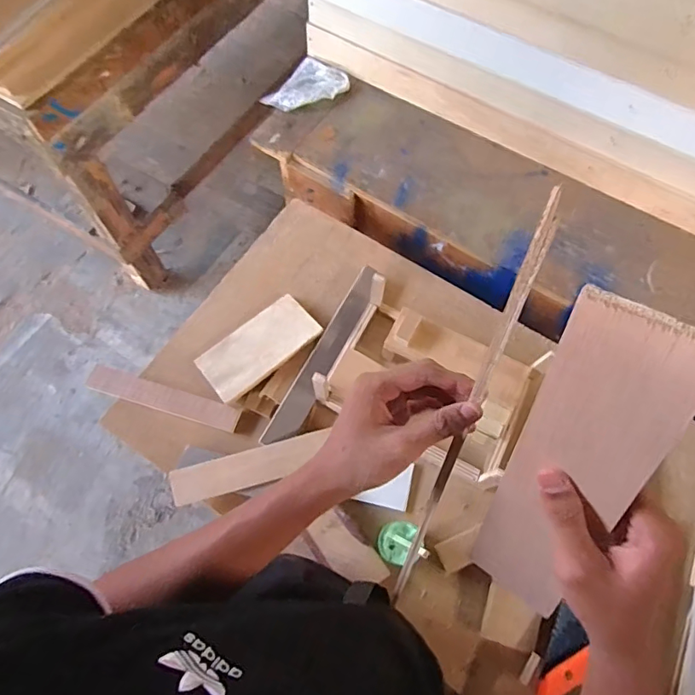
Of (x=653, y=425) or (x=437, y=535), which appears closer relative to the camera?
(x=653, y=425)

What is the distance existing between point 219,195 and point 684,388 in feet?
5.96

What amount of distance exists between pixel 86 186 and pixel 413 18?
2.944ft

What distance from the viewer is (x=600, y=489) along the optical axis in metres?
0.30

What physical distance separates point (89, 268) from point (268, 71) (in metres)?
1.14

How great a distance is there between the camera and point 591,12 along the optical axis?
0.70m

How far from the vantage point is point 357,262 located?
2.885ft

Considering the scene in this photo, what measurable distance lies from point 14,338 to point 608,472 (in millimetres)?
1839

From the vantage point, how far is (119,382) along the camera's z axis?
76.9 centimetres

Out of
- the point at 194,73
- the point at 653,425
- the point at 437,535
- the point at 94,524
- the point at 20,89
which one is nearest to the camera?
the point at 653,425

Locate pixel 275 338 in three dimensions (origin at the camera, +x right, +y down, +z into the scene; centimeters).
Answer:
(-11.8, -1.6, 80.8)

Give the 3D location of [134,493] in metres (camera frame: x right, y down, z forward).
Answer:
(-0.628, 0.429, 1.444)

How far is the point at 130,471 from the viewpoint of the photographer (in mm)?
1461

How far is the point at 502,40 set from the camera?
835 millimetres

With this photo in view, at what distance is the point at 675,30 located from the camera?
2.144 feet

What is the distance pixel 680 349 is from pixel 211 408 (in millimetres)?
646

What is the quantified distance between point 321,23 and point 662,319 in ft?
3.22

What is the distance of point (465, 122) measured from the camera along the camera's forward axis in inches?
38.86

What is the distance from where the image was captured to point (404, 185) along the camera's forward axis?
3.082ft

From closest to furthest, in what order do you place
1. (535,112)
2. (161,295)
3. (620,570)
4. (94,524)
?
(620,570)
(535,112)
(94,524)
(161,295)

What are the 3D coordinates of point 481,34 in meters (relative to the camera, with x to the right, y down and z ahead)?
(0.231, -0.541, 0.847)

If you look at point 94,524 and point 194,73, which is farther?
point 194,73

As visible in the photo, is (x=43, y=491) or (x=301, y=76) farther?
(x=43, y=491)
